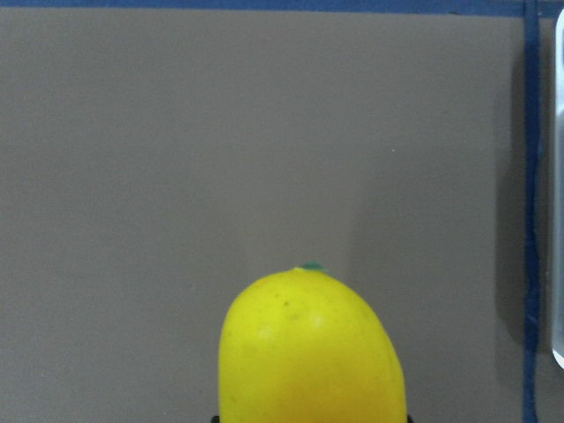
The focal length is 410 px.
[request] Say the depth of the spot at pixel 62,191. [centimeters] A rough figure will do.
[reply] 23 centimeters.
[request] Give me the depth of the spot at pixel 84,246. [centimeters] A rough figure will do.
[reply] 23 centimeters.
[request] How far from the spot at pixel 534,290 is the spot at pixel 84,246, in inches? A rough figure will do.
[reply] 10 inches.
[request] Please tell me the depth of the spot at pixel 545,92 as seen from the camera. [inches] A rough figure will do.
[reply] 9 inches.
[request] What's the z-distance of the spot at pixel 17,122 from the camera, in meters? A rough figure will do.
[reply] 0.23 meters.
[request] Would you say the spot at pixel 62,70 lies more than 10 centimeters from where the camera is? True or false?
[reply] True.
